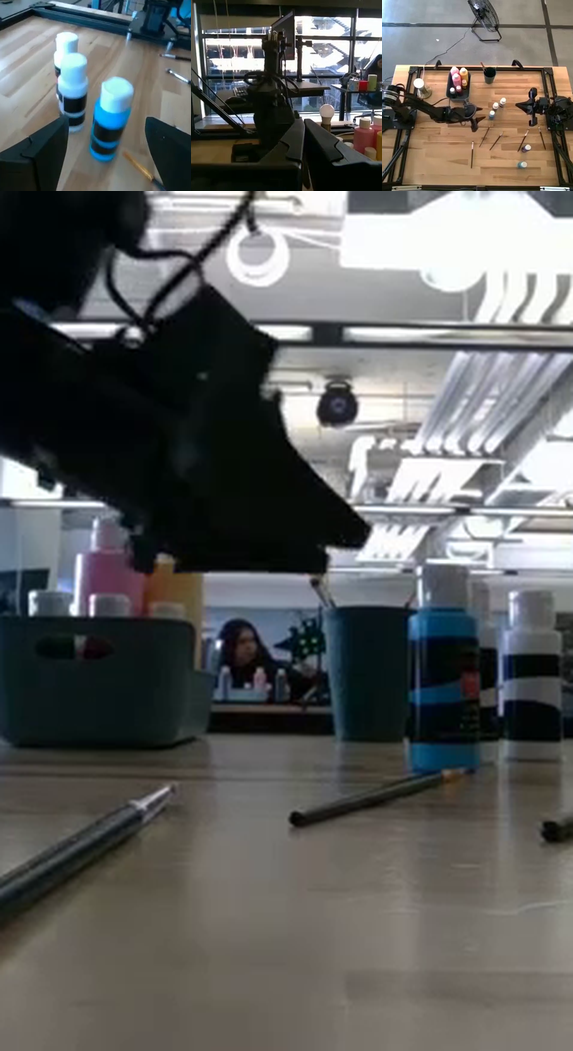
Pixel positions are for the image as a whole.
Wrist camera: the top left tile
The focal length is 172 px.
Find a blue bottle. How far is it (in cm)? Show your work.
Location: (111, 119)
Endpoints: (93, 115), (126, 122)
Apparent size = sqrt((126 - 93)^2 + (122 - 115)^2) = 34 px
Actual size: about 3.1 cm
Depth = focal length * actual size / apparent size = 172 * 3.1 / 34 = 15.7 cm
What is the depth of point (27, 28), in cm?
46.1
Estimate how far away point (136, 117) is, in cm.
25.4
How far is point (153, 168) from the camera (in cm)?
19.7
